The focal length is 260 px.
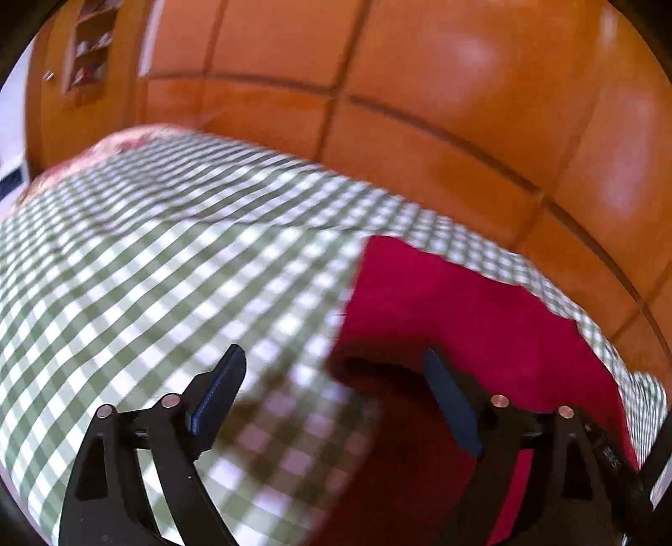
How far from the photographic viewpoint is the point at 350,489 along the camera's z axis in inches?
4.62

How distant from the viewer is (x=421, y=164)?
1.222 feet

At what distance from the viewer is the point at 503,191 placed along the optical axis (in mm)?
341

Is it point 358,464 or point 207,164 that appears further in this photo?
point 207,164

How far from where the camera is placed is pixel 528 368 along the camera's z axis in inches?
7.61

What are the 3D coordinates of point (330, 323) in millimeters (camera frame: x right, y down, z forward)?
(-6, 35, 213)

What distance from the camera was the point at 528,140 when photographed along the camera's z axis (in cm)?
27.5

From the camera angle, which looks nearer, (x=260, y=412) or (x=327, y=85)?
(x=260, y=412)

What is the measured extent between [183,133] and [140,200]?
31.4cm

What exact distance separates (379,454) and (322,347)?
9.1cm

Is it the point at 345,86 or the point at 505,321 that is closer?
the point at 505,321

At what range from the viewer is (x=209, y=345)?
0.165m

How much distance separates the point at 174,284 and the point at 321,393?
15.3 cm

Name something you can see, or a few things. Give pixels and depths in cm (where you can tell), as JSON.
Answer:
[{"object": "pink patterned fabric", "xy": [125, 140]}, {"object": "garment", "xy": [462, 302]}, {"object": "orange tiled floor", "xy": [420, 84], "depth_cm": 29.5}, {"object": "green-and-white checked cloth", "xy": [146, 260], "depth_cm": 19.3}]

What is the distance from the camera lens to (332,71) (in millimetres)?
328

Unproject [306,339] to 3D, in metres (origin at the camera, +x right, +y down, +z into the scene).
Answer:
(-0.024, 0.045, 0.195)

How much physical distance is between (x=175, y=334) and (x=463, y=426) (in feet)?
0.616

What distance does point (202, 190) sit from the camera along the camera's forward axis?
29.8cm
